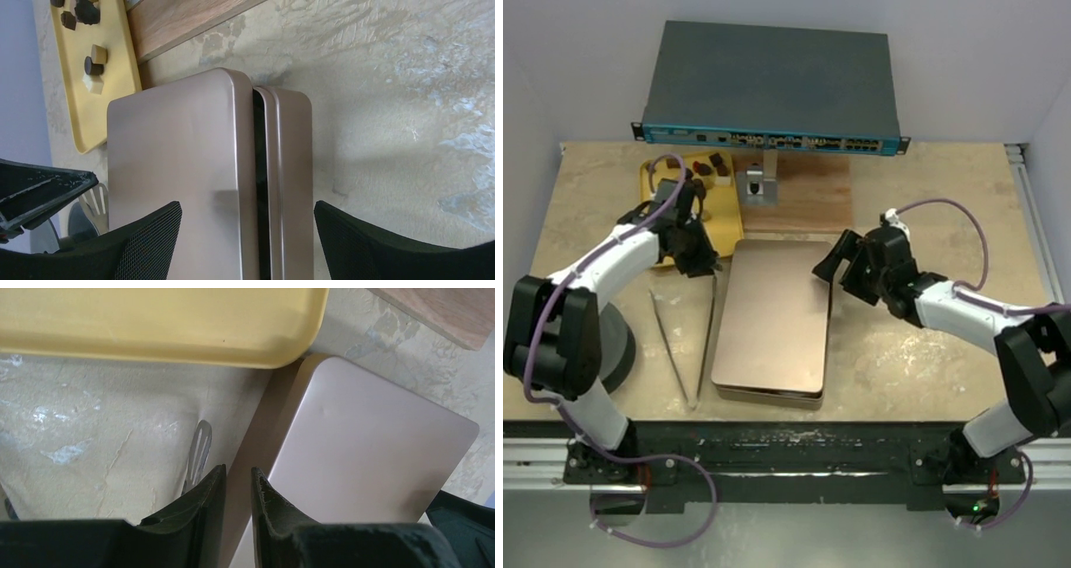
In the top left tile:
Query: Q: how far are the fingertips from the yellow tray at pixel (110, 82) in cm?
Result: 30.9 centimetres
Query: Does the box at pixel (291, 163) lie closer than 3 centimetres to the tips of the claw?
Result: No
